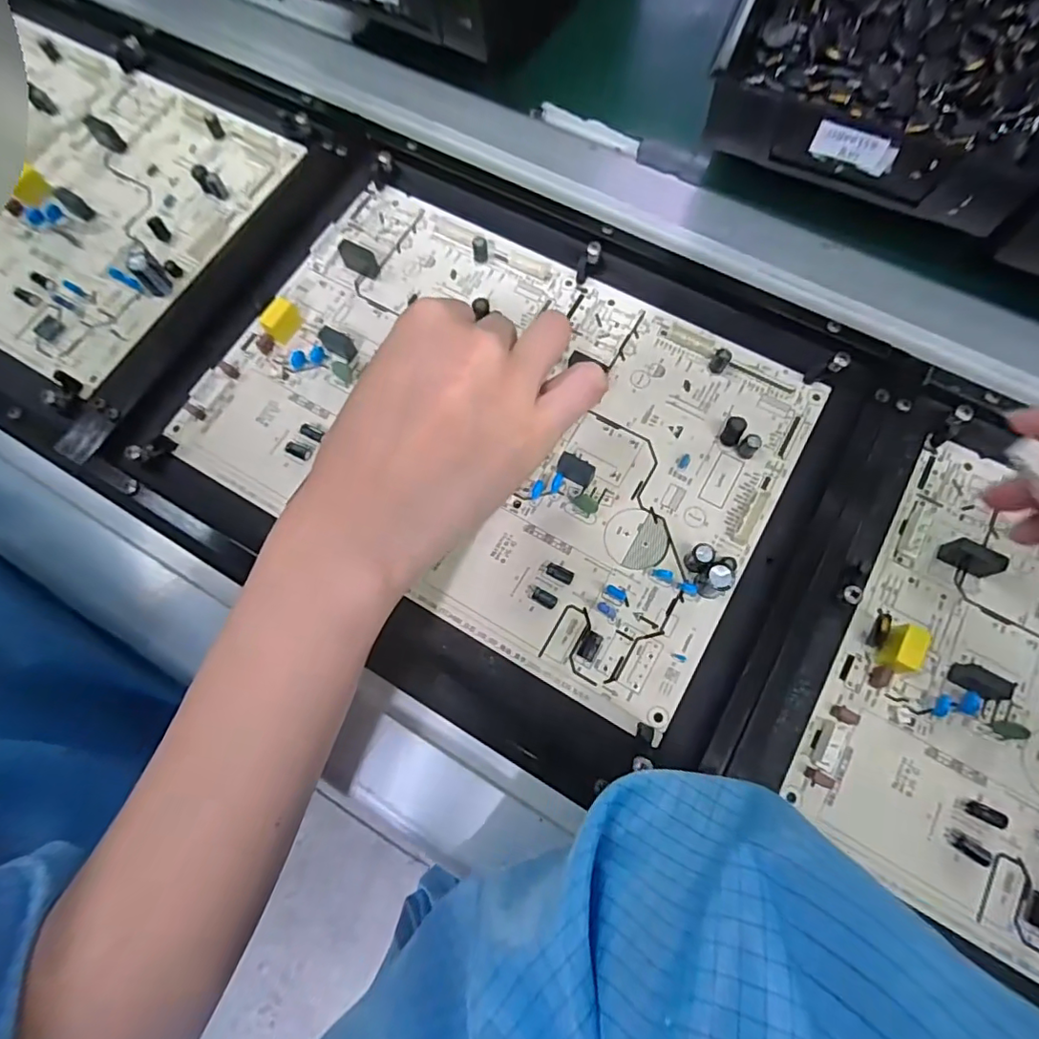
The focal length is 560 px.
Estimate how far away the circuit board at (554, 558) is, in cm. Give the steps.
Endpoints: (251, 322), (746, 579)
True span: about 28.5 cm
Apparent span = sqrt((746 - 251)^2 + (579 - 322)^2) = 558 px
Distance from the camera = focal length * true span / apparent span = 560 * 28.5 / 558 = 28.6 cm
